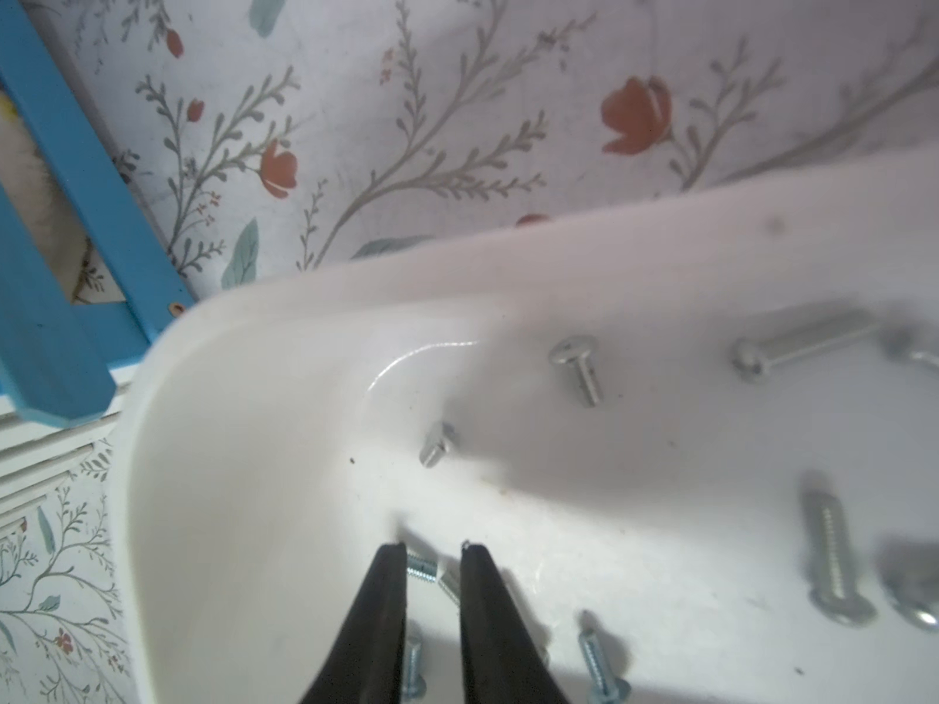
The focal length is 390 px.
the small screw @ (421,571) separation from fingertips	32 mm.
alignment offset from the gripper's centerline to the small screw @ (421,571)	Left 4 mm / down 27 mm.
